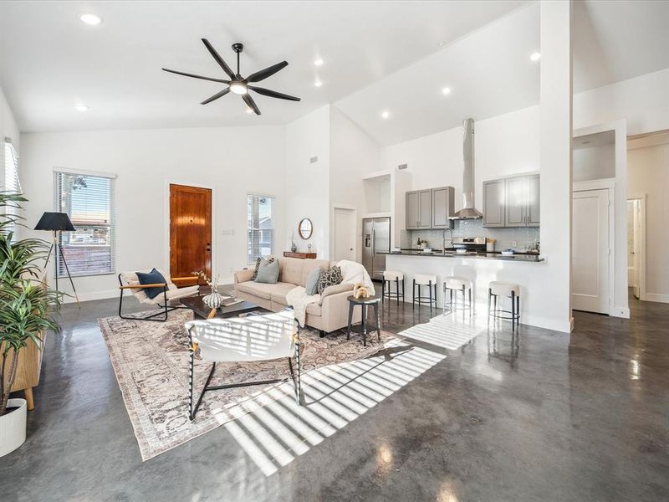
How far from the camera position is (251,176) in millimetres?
8141

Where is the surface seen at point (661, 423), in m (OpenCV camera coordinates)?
(2.21, 1.17, 2.08)

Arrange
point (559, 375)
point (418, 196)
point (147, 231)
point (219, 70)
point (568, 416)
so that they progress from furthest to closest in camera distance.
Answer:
point (418, 196) → point (147, 231) → point (219, 70) → point (559, 375) → point (568, 416)

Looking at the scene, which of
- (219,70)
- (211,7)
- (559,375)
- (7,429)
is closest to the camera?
(7,429)

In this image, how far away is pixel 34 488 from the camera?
1.53 m

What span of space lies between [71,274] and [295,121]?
6238mm

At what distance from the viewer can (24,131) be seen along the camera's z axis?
5.24 meters

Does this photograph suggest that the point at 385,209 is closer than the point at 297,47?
No

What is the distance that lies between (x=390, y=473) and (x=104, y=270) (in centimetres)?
661

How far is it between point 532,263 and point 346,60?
15.2 feet

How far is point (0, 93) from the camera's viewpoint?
377 centimetres

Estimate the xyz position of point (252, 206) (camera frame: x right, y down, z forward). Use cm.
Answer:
(-221, -120, 823)

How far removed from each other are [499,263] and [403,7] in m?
3.91

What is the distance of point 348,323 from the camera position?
3791 millimetres

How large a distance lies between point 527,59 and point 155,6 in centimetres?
568

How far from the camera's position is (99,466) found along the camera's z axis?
5.50ft

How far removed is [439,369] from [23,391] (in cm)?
342

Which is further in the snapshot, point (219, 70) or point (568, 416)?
point (219, 70)

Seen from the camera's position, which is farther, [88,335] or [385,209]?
[385,209]

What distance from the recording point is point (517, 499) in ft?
4.83

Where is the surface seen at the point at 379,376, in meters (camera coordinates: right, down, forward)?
(0.41, 1.13, 2.78)

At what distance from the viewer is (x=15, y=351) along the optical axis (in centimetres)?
182

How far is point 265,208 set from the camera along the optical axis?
8.53m
